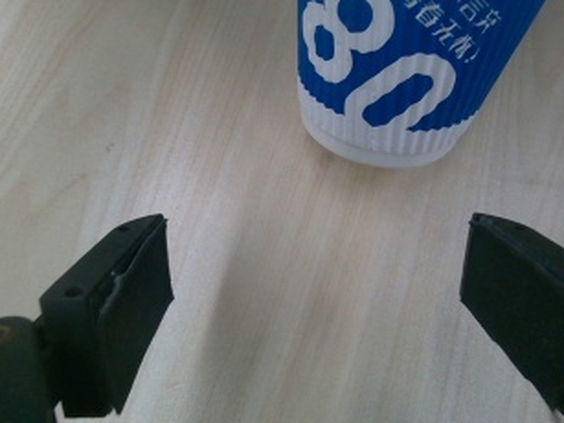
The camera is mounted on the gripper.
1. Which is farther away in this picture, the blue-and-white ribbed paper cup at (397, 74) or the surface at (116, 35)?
The surface at (116, 35)
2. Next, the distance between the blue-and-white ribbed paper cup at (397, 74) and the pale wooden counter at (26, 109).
14.1 centimetres
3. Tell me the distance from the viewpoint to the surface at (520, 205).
15.7 centimetres
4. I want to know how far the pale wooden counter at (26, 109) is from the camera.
15.6 centimetres
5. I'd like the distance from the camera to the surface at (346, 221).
15.3 centimetres
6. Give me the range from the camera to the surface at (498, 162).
16.1 centimetres
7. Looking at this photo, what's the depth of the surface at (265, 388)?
14.0 centimetres
